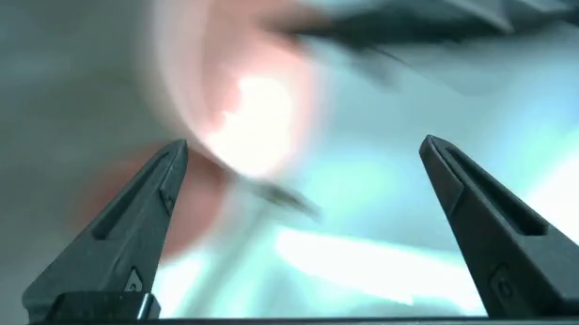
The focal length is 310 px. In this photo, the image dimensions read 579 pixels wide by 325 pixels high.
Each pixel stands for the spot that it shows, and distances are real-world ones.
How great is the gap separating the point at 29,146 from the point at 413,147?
535 mm

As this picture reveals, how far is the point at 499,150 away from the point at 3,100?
0.74 m

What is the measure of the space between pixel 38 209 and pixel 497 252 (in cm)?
43.2

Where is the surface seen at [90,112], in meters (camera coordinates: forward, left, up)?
(0.471, 0.306, 0.077)

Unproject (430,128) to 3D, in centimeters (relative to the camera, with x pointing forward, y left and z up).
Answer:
(41.5, -19.0, 4.5)

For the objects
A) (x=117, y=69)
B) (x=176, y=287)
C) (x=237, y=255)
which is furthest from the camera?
(x=117, y=69)

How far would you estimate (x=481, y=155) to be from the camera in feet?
1.42

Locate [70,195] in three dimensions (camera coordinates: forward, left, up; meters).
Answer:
(0.361, 0.259, -0.040)

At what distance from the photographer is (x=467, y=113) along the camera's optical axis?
39.5 cm

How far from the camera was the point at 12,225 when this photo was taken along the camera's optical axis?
13.00 inches

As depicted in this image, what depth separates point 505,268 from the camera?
8.1 centimetres

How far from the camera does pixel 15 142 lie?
419mm

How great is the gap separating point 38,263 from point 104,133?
20.0 cm

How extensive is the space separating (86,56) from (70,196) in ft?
0.75

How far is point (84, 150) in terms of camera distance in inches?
16.37

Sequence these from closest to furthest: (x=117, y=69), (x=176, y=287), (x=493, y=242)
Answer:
(x=493, y=242)
(x=176, y=287)
(x=117, y=69)

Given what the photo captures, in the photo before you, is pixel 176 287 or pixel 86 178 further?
pixel 86 178

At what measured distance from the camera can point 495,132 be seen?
16.04 inches

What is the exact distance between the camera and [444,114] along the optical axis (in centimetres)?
39.8

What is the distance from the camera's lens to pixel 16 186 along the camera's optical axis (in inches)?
14.50

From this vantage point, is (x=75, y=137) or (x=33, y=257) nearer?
(x=33, y=257)

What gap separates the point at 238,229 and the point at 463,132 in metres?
0.32

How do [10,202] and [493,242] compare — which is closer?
[493,242]
